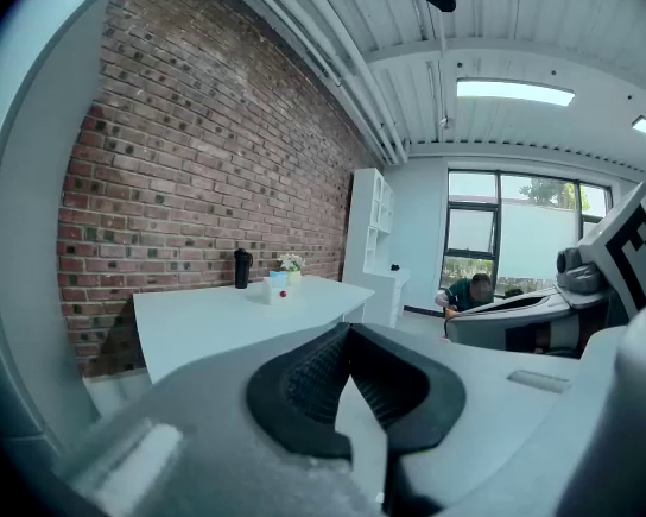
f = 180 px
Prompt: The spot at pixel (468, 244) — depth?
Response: 238 cm

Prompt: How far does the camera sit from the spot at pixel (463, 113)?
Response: 142 cm

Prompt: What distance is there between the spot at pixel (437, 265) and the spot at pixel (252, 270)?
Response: 254 cm

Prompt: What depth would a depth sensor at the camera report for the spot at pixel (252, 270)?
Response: 110 cm

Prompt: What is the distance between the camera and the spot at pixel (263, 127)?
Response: 92 cm

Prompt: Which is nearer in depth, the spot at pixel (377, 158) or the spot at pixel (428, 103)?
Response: the spot at pixel (428, 103)

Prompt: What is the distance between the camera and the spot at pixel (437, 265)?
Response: 241 cm

